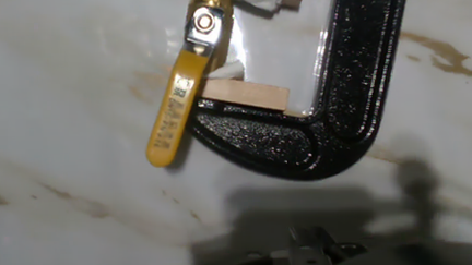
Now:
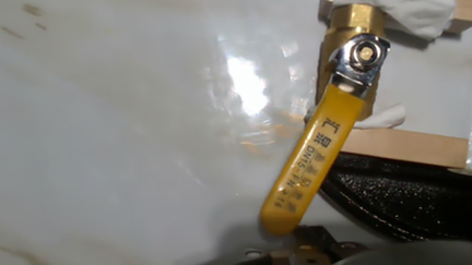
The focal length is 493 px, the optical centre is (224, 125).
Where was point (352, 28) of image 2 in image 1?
[206, 1]
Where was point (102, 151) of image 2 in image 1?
[15, 92]
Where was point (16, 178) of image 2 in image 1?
out of view
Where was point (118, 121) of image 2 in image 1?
[28, 69]
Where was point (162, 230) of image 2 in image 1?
[63, 156]
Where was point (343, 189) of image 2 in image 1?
[203, 127]
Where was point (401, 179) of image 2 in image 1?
[242, 118]
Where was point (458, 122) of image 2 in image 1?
[296, 75]
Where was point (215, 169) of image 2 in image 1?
[106, 109]
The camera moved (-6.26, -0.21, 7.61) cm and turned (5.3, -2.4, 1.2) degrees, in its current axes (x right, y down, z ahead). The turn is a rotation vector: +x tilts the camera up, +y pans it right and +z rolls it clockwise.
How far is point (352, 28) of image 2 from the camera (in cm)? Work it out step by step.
Same point in image 1: (206, 1)
Lens distortion: small
With the camera's turn undone = (206, 1) rotated by (-5.3, 2.4, -1.2) degrees = (225, 49)
Parallax in x = 225 - 352 = -127 px
Pixels from centre = 225 - 224 = 1 px
Depth = (focal length * move right - pixels from centre * move ahead) / parallax = (493 * (-6.26) - 1 * 7.61) / (-127) = (-3086.18 - 7.61) / (-127) = -3093.79 / (-127) = 24.4 cm
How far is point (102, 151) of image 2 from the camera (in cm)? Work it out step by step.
Same point in image 1: (15, 92)
Lens distortion: small
With the camera's turn undone = (15, 92) rotated by (-5.3, 2.4, -1.2) degrees = (39, 142)
Parallax in x = 39 - 102 = -63 px
Pixels from centre = 39 - 224 = -185 px
Depth = (focal length * move right - pixels from centre * move ahead) / parallax = (493 * (-6.26) - (-185) * 7.61) / (-63) = (-3086.18 - (-1407.85)) / (-63) = -1678.33 / (-63) = 26.6 cm
